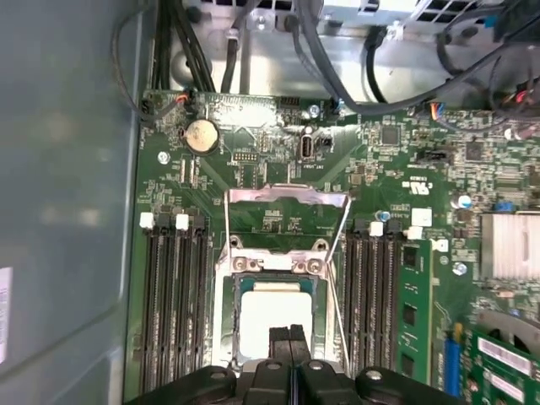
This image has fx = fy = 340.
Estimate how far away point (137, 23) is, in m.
0.20
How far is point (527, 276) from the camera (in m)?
0.21
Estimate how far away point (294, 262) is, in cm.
20.7
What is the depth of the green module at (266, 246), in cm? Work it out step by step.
True span ~ 23.0 cm
Edges: (132, 246), (499, 246)
Apparent span = 499 - 132 = 367 px
Depth = focal length * true span / apparent span = 340 * 23.0 / 367 = 21.3 cm
